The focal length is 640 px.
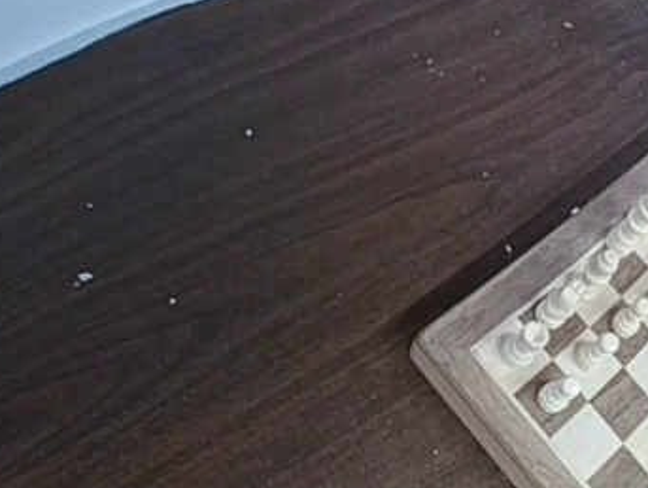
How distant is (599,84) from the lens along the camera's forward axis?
44.8cm

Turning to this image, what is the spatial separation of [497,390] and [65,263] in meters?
0.251

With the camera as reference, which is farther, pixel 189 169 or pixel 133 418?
pixel 189 169

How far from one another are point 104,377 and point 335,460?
0.130 meters

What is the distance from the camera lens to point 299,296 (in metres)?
0.355

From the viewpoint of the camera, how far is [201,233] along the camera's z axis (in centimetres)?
36.9

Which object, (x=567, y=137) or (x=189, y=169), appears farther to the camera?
(x=567, y=137)

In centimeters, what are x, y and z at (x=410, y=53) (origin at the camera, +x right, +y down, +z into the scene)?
(6.3, -13.8, 44.6)

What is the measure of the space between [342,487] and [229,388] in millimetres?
78

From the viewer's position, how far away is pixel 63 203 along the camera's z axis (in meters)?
0.371

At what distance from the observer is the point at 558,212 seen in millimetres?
390

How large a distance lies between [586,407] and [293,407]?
15.3 cm

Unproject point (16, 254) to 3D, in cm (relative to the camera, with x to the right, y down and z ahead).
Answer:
(-18.5, 0.7, 35.3)

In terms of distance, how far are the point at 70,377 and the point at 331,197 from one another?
0.606 feet

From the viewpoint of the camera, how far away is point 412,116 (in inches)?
16.46

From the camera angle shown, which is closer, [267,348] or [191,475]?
[191,475]

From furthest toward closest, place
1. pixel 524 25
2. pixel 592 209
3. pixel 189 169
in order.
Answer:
pixel 524 25 > pixel 189 169 > pixel 592 209

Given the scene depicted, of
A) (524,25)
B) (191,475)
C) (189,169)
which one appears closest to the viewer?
(191,475)

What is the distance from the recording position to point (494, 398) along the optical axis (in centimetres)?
30.8

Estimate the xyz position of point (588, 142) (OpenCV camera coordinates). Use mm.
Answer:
(187, -70, 419)

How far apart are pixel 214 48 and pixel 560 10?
286 millimetres

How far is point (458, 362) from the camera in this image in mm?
316

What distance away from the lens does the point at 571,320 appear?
12.98 inches
